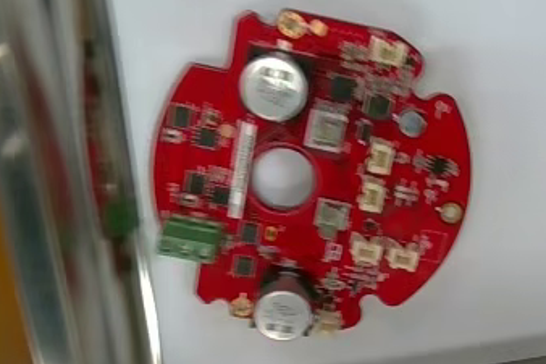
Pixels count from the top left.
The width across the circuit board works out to ninety millimetres.
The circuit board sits one hundred eighty-four millimetres from the camera.
